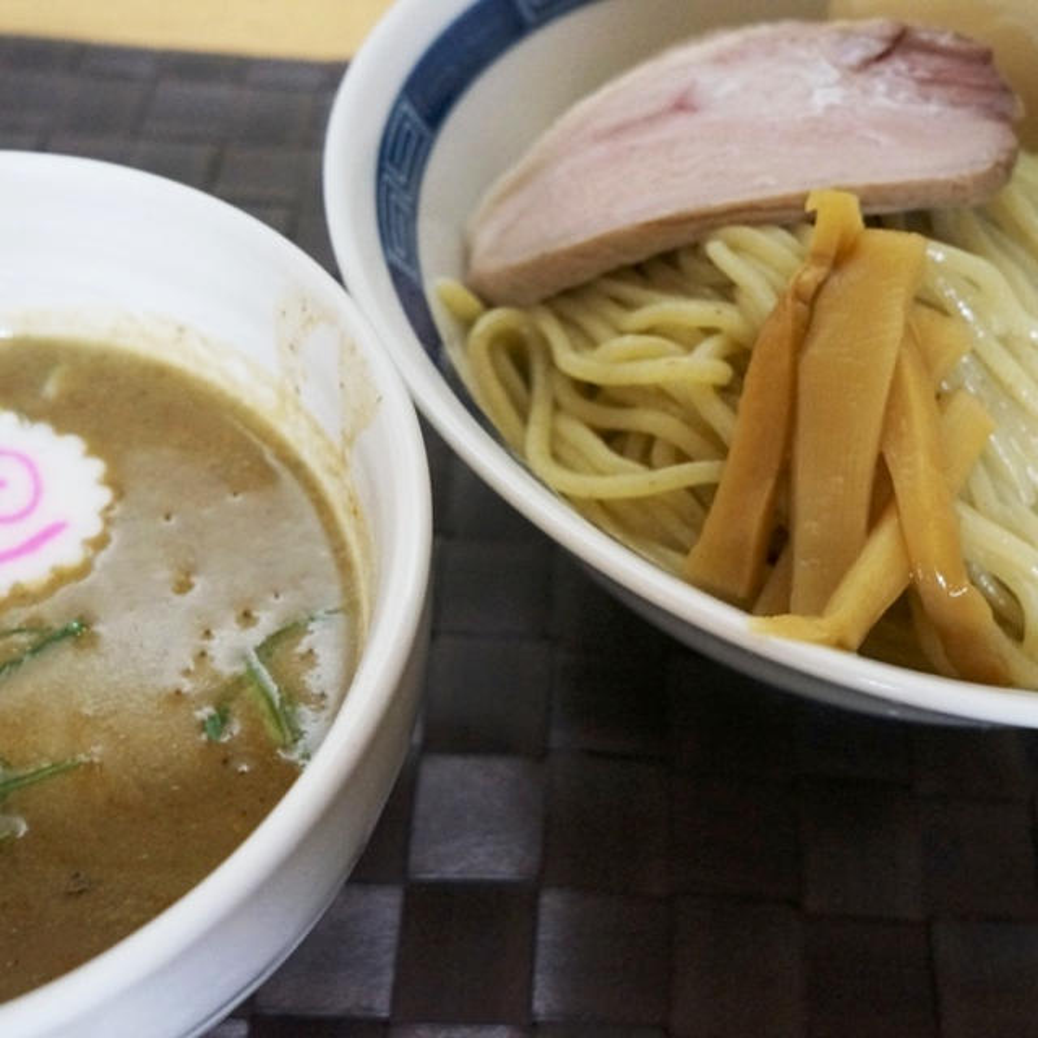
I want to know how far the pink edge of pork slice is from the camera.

328 millimetres

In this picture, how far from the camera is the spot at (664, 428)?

327 millimetres

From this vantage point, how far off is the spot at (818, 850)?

295 millimetres

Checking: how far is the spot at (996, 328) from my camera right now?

319 millimetres

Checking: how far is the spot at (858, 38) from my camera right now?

336 millimetres

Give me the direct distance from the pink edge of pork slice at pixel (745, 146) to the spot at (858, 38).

31 millimetres

